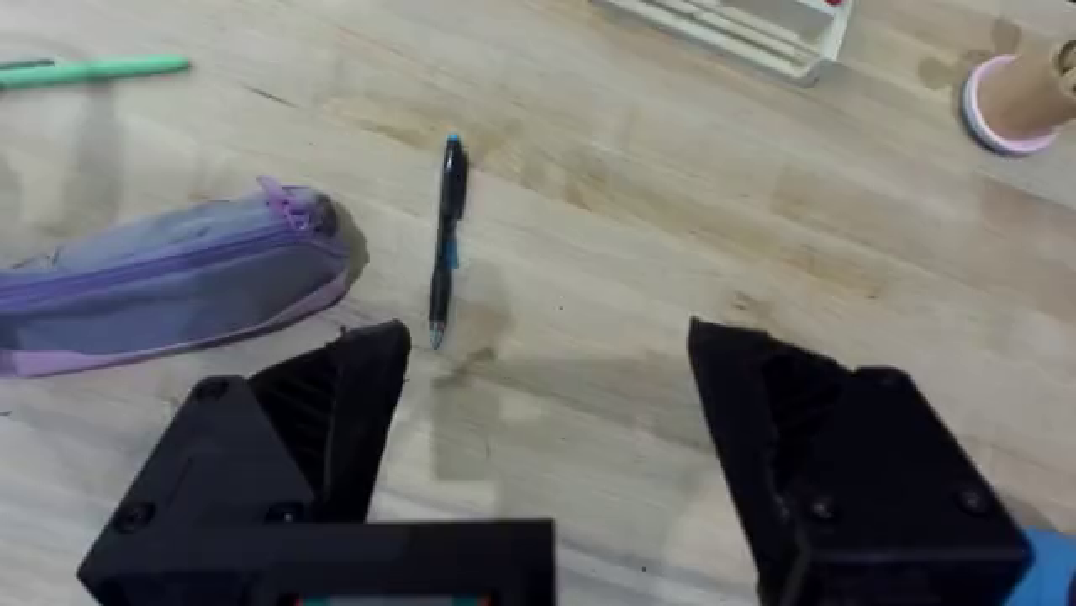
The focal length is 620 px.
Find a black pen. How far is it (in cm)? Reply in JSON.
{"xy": [454, 179], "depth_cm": 42.2}
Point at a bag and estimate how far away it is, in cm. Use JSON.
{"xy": [192, 278], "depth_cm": 31.3}
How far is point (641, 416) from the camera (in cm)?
42.6
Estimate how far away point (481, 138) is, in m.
0.437
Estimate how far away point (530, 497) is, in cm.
41.0
